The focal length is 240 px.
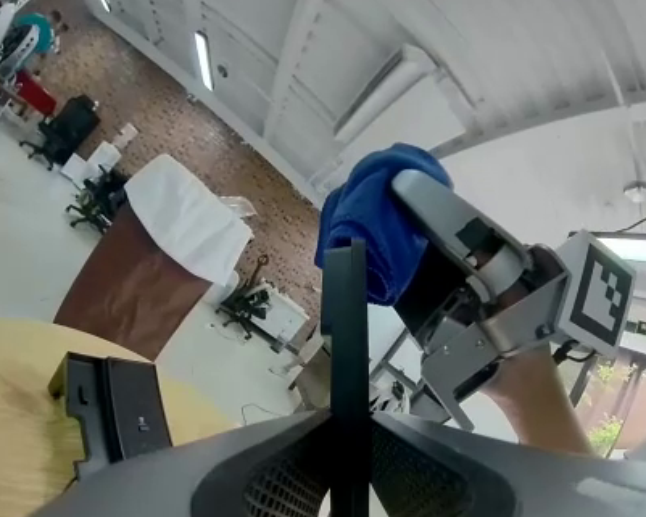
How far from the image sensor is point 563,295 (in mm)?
99

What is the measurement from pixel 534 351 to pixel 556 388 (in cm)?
3.8

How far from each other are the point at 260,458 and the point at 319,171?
3929 mm

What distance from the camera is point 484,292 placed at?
0.132 m

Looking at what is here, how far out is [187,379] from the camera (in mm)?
1695

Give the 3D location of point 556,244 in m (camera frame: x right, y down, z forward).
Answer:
(2.324, -0.233, 1.836)

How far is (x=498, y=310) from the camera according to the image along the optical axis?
0.422ft

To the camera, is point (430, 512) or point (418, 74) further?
point (418, 74)

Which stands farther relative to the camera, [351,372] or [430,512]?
[351,372]

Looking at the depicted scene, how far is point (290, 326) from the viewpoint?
163.47 inches

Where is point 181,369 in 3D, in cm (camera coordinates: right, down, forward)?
(-118.8, 87.4, 173.5)

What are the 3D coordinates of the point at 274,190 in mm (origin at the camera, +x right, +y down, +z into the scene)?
(-872, -1227, 4380)

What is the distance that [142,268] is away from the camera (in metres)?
0.710

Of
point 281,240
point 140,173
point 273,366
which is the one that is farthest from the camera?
point 281,240

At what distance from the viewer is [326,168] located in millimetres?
3479

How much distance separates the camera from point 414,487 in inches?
2.23

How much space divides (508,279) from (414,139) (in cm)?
221.0

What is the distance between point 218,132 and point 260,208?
1582 mm

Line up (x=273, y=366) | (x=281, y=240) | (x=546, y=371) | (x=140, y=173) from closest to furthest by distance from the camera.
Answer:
(x=546, y=371), (x=140, y=173), (x=273, y=366), (x=281, y=240)

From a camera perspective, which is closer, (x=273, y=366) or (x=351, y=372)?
(x=351, y=372)

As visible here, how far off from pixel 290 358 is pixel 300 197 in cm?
290.7

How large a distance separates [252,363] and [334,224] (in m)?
3.050

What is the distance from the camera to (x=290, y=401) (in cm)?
250.3
